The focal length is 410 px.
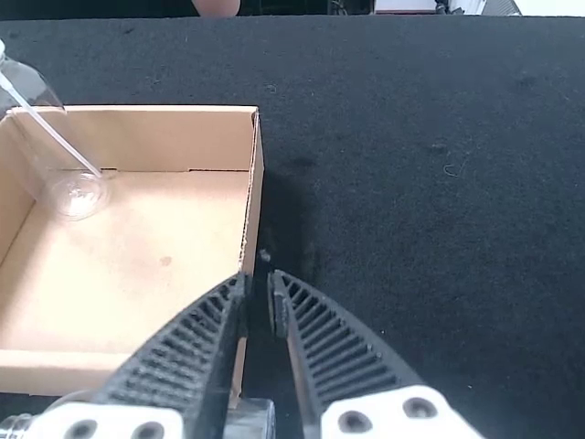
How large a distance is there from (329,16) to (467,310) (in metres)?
0.264

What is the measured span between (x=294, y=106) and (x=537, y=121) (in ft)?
0.526

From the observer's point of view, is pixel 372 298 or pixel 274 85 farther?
pixel 274 85

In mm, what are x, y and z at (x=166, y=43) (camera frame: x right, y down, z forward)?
(-98, -143, 345)

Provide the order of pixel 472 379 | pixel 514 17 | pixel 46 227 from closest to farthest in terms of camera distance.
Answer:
1. pixel 472 379
2. pixel 46 227
3. pixel 514 17

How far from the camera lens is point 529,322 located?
202 millimetres

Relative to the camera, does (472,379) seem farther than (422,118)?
No

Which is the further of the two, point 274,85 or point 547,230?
point 274,85

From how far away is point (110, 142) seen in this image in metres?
0.253

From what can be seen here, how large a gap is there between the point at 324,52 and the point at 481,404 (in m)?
0.260

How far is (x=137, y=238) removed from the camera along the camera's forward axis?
0.806 ft

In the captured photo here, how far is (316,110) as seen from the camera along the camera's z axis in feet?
0.954

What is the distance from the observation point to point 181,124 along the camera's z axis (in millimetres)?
239

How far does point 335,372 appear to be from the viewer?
0.308ft

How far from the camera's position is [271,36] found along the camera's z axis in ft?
1.117

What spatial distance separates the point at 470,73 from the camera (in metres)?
0.300

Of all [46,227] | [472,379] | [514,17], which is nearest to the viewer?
[472,379]

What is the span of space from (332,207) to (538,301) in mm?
116

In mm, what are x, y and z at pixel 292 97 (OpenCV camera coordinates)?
(5, -86, 299)

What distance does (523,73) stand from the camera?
11.65 inches

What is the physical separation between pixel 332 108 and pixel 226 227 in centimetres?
11.6

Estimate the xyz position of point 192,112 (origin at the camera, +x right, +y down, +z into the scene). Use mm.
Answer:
(-52, -58, 230)

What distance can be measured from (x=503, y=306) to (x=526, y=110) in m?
0.145
